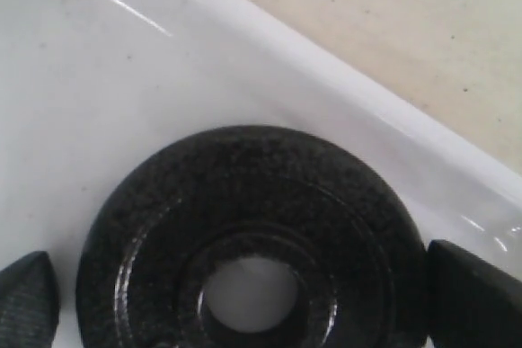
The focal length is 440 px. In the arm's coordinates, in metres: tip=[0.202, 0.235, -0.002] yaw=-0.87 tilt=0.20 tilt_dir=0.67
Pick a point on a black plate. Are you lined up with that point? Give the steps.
Black plate: at (172, 234)
Going straight down, the gripper lands at: (238, 284)
Gap right in the picture ≈ -0.016 m
Gap up in the picture ≈ 0.018 m
Picture right, in the arm's axes = (cos(yaw), sin(yaw)) = (cos(-0.87), sin(-0.87)) = (0.645, -0.764)
Picture up, in the arm's axes = (-sin(yaw), cos(yaw)) = (0.764, 0.645)
Move = gap right × picture right + gap up × picture up = -0.016 × (0.645, -0.764) + 0.018 × (0.764, 0.645) = (0.003, 0.024) m
New position = tip + move = (0.202, 0.235) + (0.003, 0.024) = (0.205, 0.259) m
Length of the move = √(0.003² + 0.024²) = 0.024 m
Lined up (within 0.02 m)? 0.024 ≥ 0.02, so no
